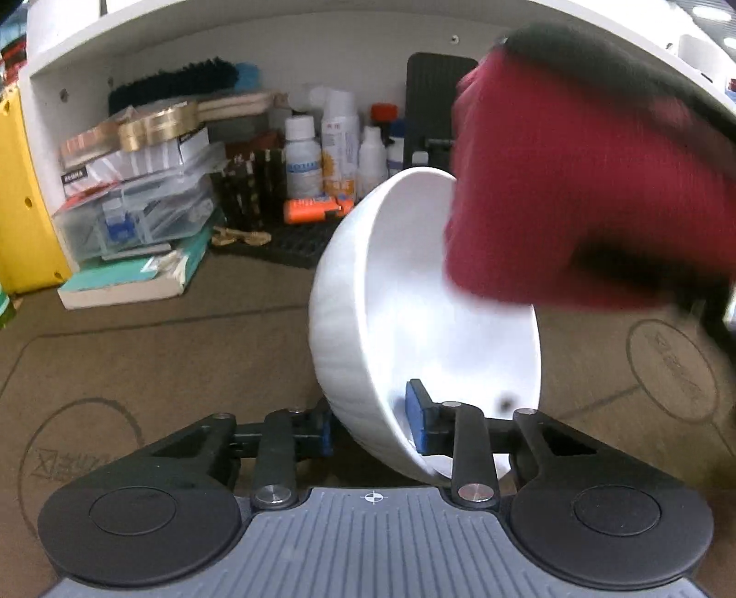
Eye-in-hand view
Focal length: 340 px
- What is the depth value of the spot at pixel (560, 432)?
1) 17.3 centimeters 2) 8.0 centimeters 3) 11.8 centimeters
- 2
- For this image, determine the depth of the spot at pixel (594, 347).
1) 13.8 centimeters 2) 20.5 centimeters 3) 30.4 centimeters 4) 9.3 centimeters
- 2
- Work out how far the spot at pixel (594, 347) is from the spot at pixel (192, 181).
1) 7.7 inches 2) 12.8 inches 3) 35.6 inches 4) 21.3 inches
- 2
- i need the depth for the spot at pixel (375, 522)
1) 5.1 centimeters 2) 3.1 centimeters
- 1
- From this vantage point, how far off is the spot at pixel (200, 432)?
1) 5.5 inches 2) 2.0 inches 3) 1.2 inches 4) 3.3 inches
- 4
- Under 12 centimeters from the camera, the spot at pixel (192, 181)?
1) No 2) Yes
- 1
